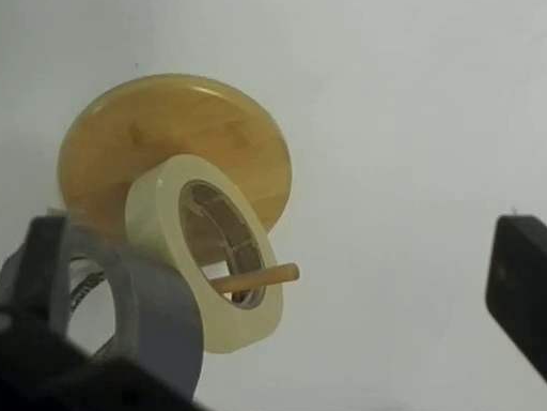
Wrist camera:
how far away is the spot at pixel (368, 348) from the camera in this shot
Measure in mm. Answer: 672 millimetres
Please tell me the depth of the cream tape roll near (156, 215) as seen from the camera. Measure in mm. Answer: 412 millimetres
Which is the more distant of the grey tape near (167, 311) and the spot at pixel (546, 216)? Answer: The spot at pixel (546, 216)
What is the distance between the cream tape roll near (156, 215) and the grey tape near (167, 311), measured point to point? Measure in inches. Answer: 3.0 inches
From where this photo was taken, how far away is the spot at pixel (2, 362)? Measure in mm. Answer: 104 millimetres
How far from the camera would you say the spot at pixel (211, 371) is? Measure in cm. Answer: 68.5 centimetres
